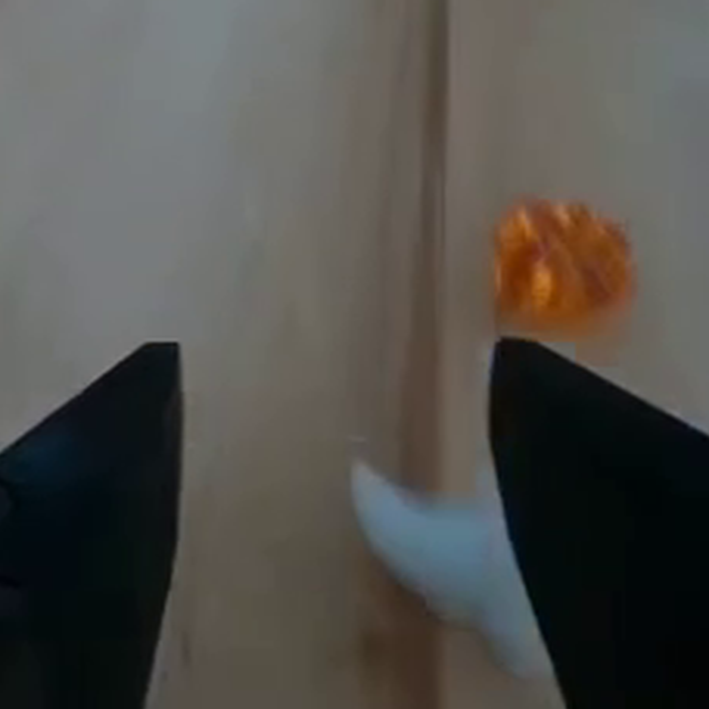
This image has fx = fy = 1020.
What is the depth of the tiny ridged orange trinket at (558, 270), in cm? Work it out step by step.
True size ≈ 2.3 cm
Opposite edges: (495, 270), (632, 270)
Size in pixels = 632 - 495 = 137 px
Depth = focal length · true size / size in pixels = 1020 · 2.3 / 137 = 17.1 cm
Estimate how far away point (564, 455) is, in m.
0.085
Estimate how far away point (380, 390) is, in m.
0.161
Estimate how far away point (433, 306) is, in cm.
17.2
